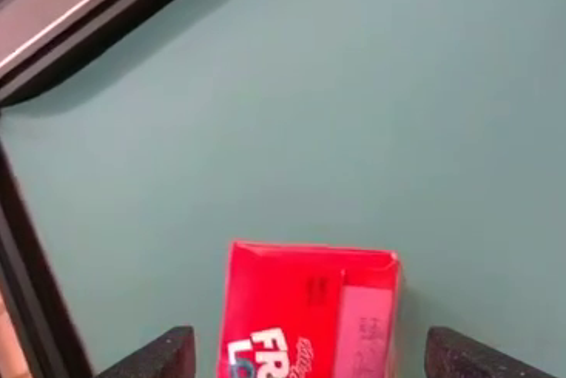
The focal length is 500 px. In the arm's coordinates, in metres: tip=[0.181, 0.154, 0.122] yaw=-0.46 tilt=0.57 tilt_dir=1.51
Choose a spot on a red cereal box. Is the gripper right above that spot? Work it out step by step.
Red cereal box: at (304, 355)
Spot straight below the gripper: (319, 347)
Offset right in the picture ≈ -0.004 m
Offset up in the picture ≈ -0.002 m
Picture right, in the arm's axes = (cos(yaw), sin(yaw)) = (cos(-0.46), sin(-0.46)) = (0.896, -0.444)
Picture up, in the arm's axes = (-sin(yaw), cos(yaw)) = (0.444, 0.896)
Move = offset right · picture right + offset up · picture up = -0.004 · (0.896, -0.444) + (-0.002) · (0.444, 0.896) = (-0.004, 0.000) m
Goal = tip + move = (0.181, 0.154) + (-0.004, 0.000) = (0.177, 0.154) m
Length of the move = √((-0.004)² + 0.000²) = 0.004 m
Lined up (within 0.02 m)? 0.004 < 0.02, so yes
